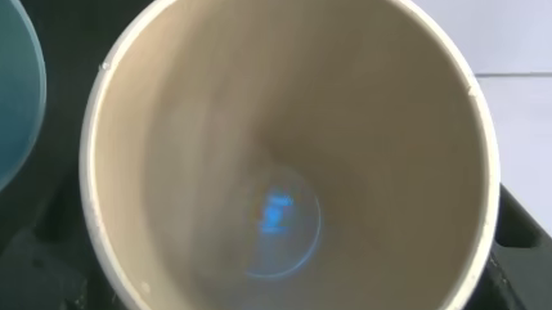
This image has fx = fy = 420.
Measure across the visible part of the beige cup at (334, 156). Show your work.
True size: about 7.2 cm
Opposite edges: (81, 156), (497, 156)
Apparent size = 497 - 81 = 416 px
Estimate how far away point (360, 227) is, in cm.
11.6
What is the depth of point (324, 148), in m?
0.13
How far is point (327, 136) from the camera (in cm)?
12.4
